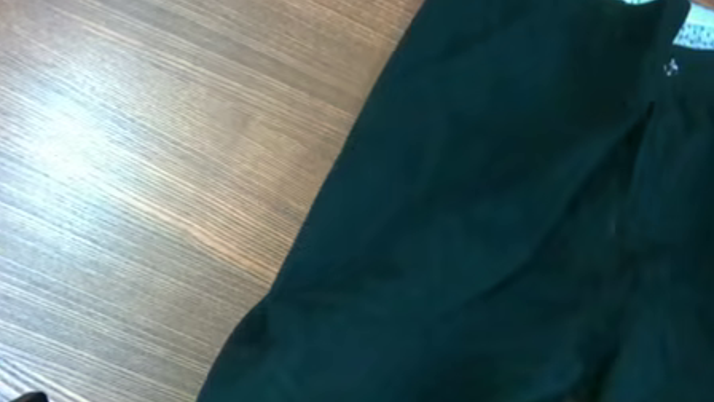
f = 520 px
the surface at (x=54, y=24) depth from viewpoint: 34.8 centimetres.
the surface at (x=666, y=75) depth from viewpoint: 43.9 centimetres.
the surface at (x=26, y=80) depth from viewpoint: 33.7 centimetres.
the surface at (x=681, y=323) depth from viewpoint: 40.1 centimetres.
